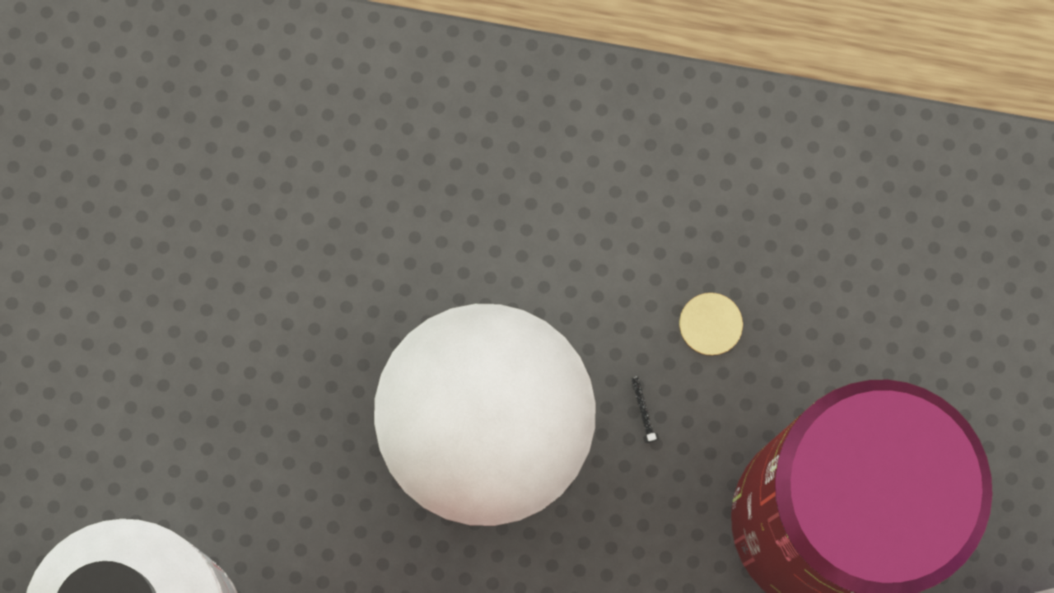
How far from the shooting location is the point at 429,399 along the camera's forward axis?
781mm

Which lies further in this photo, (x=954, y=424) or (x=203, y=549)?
(x=203, y=549)

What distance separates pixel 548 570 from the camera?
842 mm

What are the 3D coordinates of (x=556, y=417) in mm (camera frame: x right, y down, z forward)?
(9, 39, 784)

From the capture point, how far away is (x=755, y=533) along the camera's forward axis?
0.79m

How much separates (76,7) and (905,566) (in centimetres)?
36.3

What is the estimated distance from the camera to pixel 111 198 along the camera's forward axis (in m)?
0.86

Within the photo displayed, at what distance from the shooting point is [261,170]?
2.832ft

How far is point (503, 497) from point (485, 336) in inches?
2.07

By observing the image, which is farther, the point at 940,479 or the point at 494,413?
the point at 494,413

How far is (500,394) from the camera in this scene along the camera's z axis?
30.60 inches

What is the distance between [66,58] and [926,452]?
34.4cm

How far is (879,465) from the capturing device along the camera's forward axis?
72.9 cm

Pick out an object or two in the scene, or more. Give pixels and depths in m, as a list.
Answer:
- coin (711,324): 0.857 m
- can (864,495): 0.727 m

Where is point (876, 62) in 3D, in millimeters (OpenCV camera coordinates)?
(264, -177, 1827)

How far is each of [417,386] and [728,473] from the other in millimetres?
129

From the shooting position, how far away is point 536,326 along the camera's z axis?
0.80m

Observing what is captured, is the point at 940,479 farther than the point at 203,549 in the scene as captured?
No
